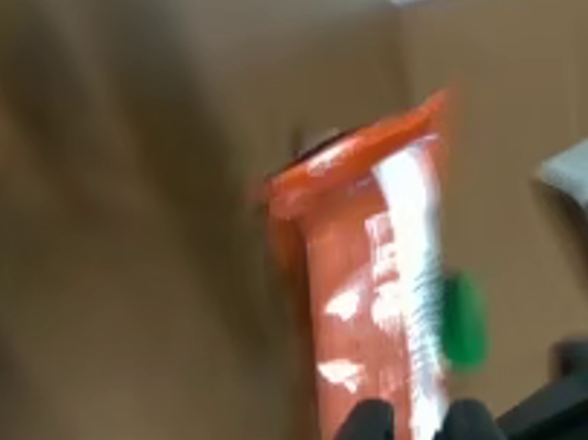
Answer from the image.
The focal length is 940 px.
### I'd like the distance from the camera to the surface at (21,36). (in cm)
39.1 cm.

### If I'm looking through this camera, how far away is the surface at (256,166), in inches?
23.1 in.

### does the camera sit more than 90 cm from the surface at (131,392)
No.

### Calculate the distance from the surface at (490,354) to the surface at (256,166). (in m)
0.437 m.

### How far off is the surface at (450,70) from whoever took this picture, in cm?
100.4 cm.

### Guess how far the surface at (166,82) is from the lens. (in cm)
49.8 cm.

